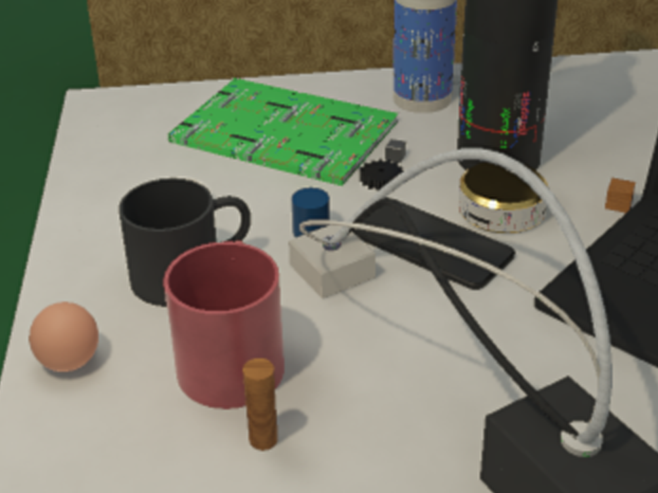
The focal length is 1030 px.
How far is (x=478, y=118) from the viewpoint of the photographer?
1045 mm

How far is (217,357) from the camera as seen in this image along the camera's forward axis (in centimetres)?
78.9

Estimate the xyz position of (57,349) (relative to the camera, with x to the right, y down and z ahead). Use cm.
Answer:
(-21.6, 8.3, 82.1)

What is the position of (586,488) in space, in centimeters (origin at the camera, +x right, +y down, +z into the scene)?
(16.1, 15.1, 67.1)

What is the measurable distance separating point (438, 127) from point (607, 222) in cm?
23.7

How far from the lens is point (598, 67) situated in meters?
1.277

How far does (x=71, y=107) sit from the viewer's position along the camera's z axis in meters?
1.223

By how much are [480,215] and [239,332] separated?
1.044ft

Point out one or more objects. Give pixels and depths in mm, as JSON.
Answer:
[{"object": "book", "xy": [285, 129], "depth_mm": 1147}, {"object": "bottle", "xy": [425, 23], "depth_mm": 1127}, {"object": "ball", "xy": [63, 336], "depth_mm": 821}, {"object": "gear", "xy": [378, 173], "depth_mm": 1071}]

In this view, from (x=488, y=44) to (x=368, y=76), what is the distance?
29.7 cm

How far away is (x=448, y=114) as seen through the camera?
1.190m

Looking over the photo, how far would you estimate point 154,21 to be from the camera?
5.196 feet

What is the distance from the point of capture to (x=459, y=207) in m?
1.023

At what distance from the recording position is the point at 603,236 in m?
0.977
